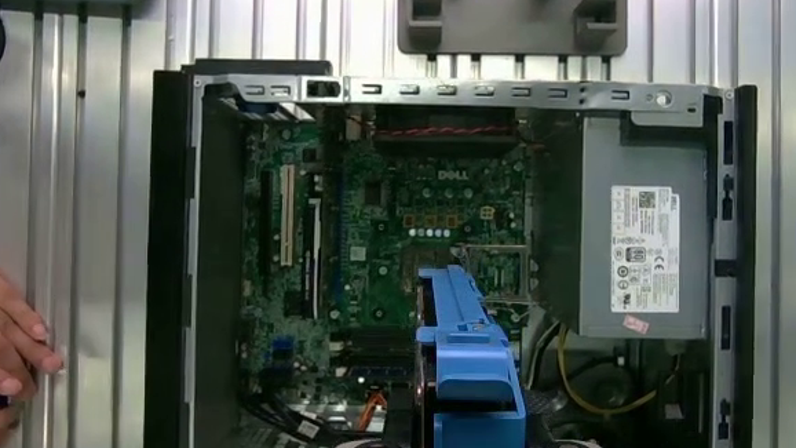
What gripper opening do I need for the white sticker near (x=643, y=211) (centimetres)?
roughly 4.1 cm

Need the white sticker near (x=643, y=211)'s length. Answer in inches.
My estimate is 3.0 in.

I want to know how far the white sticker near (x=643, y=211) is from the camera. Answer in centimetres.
It's about 33.8 cm away.

